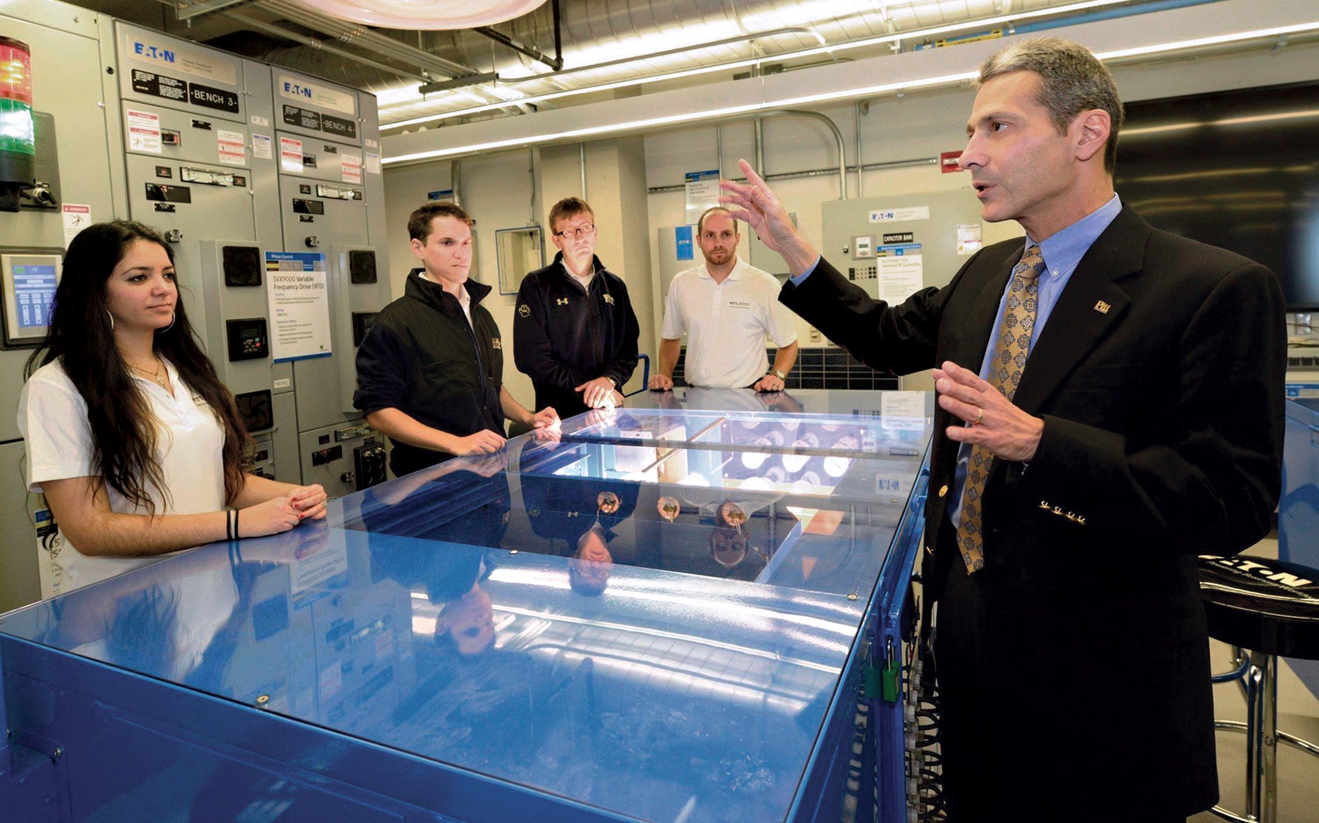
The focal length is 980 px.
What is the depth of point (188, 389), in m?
1.80
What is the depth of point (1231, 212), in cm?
398.1
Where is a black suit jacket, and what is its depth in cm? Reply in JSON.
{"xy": [1103, 482], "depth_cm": 118.7}
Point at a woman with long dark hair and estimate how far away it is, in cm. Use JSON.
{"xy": [137, 418], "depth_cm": 164.6}
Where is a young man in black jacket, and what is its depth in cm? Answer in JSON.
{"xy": [437, 356], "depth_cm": 241.1}
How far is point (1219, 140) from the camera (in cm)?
398.7
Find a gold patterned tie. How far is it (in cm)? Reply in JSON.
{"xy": [1008, 385], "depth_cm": 137.8}
